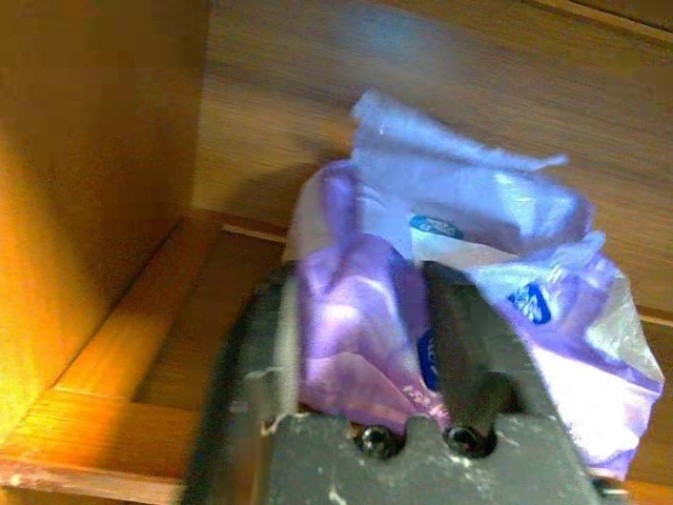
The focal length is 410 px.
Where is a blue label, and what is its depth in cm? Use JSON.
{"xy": [529, 300], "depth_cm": 12.7}
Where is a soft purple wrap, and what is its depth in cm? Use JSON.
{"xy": [422, 194], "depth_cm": 14.8}
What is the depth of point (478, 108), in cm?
26.7
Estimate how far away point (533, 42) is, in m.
0.245
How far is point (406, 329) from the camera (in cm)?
10.3
